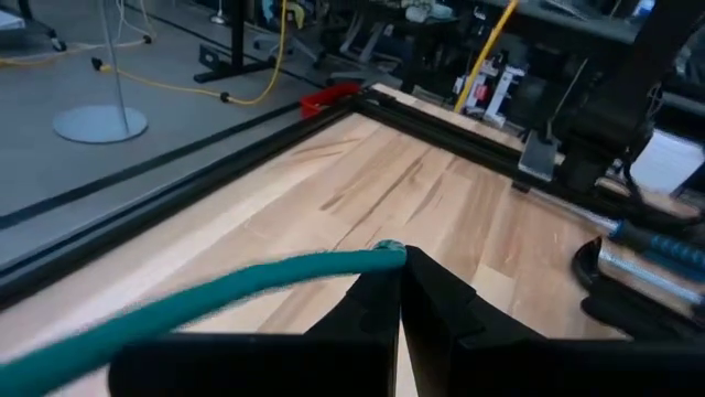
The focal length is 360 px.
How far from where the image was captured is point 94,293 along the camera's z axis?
257 mm

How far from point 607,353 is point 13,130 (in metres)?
2.320

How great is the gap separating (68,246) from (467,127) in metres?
0.609

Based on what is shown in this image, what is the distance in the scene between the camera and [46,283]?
0.834ft

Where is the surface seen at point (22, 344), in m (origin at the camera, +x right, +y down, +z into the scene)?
(-0.208, 0.089, 0.221)

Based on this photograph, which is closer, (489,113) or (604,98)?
(604,98)

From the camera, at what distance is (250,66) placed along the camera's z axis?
2.928m

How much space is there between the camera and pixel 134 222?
306 mm

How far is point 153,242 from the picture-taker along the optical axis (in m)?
0.305

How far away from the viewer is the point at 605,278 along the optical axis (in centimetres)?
36.9

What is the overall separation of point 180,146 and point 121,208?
1721 mm

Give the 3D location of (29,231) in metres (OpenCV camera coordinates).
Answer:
(-1.142, 0.101, 1.233)

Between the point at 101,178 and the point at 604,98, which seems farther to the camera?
the point at 101,178

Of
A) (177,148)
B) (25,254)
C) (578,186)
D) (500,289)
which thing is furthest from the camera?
(177,148)

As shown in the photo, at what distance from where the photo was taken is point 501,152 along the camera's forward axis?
1.890 feet

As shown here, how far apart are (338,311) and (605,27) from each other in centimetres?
94.4

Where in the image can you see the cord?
(220, 289)

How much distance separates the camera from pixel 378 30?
2.645 m
